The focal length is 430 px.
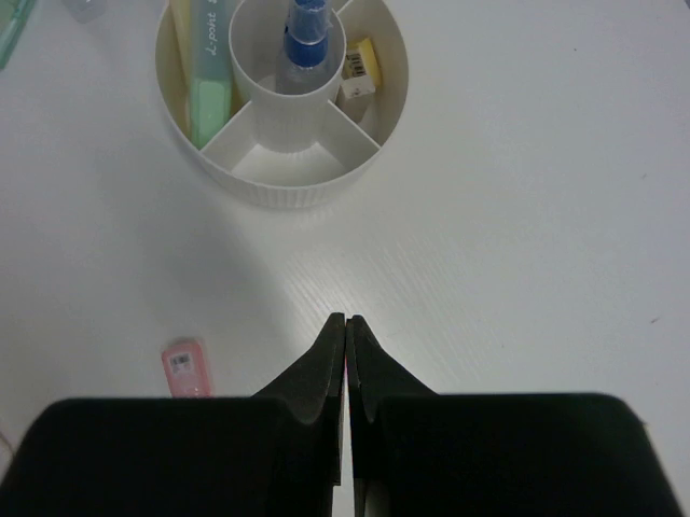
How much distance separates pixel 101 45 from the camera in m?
0.316

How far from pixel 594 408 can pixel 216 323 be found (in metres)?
0.310

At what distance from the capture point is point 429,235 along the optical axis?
350 mm

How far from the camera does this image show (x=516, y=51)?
0.376 m

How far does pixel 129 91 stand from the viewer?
31.7 centimetres

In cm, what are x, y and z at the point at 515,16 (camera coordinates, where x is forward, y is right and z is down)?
(37.8, 14.7, -22.3)

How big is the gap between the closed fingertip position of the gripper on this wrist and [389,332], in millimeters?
195

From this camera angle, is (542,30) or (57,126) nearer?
(57,126)

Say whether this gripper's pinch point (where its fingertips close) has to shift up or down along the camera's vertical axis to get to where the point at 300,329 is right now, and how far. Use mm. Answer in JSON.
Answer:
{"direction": "down", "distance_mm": 29}

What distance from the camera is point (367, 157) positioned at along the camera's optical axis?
276 millimetres

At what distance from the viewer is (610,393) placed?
0.369 meters

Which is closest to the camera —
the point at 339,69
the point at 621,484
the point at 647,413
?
the point at 621,484

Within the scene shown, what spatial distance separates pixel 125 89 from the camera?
0.317 meters

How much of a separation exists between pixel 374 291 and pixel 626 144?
27.5 centimetres

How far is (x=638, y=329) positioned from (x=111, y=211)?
1.479ft

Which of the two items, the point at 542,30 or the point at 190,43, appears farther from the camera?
the point at 542,30

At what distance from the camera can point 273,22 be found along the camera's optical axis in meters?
0.251

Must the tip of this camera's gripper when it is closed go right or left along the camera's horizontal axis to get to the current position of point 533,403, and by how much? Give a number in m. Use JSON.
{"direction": "right", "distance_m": 0.017}

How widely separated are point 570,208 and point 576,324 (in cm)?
10.3

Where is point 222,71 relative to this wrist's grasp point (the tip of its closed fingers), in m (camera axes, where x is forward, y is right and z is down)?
(0.080, -0.068, -0.126)

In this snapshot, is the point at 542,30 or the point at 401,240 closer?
the point at 401,240

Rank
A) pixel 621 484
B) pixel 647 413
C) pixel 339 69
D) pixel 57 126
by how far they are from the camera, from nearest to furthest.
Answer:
pixel 621 484
pixel 339 69
pixel 57 126
pixel 647 413

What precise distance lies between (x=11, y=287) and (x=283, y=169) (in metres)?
0.209

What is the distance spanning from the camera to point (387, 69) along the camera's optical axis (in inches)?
10.92

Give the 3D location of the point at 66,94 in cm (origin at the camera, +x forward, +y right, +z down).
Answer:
(31.0, -21.2, -12.5)

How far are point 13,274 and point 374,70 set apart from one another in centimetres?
28.8

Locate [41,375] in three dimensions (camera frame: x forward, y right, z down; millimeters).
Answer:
(294, -219, 78)
